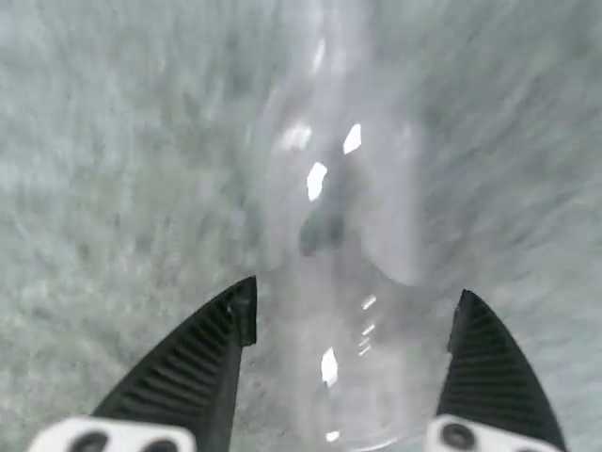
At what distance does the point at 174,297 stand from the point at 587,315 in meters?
0.150

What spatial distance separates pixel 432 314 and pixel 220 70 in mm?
109

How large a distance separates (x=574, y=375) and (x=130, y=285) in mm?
169

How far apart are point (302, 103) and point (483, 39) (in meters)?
0.057

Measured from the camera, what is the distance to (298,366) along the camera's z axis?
0.158 meters

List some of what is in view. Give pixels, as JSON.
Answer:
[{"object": "clear bottle", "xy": [329, 208]}]

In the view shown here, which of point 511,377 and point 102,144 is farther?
point 102,144

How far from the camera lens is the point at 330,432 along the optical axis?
0.169 metres

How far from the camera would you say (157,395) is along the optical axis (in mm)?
83

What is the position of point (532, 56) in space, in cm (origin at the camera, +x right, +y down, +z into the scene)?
(6.7, -5.1, 12.8)

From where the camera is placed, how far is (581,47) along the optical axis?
12.8 centimetres

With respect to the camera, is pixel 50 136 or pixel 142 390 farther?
pixel 50 136

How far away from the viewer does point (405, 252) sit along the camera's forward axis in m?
0.146

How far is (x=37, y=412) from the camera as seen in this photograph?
0.521 ft

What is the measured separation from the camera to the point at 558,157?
0.454 ft

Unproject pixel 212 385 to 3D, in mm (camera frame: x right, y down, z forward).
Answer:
(-21, 33, 90)

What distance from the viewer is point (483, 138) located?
0.135 metres
